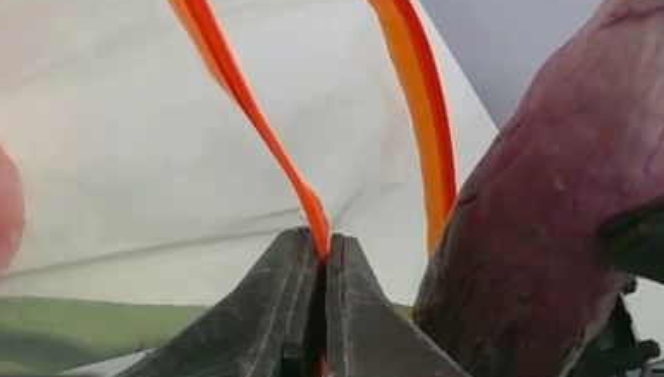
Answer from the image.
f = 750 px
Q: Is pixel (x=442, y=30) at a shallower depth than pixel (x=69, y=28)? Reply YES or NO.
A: NO
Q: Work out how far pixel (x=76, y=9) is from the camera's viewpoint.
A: 46.1 cm
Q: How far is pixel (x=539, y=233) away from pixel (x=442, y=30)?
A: 70.6 cm
